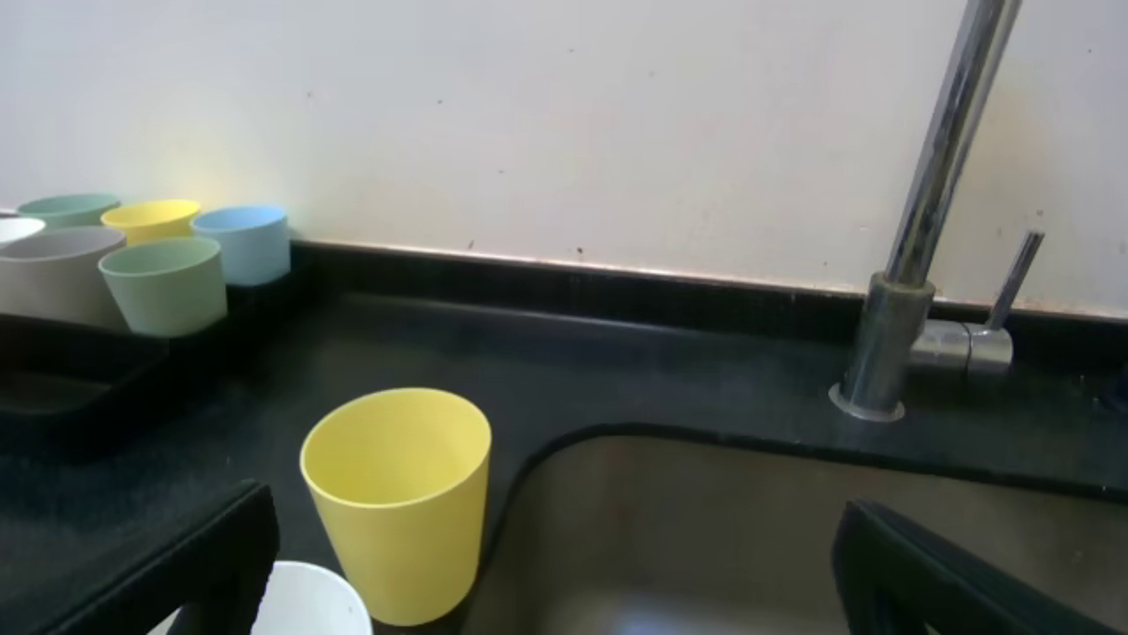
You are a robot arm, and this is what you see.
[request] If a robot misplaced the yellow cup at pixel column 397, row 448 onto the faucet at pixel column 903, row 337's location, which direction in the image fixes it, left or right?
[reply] Left
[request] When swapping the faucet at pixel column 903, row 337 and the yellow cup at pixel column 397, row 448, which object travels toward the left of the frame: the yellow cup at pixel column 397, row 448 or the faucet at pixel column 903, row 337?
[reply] The faucet
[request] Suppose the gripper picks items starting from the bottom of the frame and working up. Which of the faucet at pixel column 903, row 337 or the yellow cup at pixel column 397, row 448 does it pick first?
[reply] The yellow cup
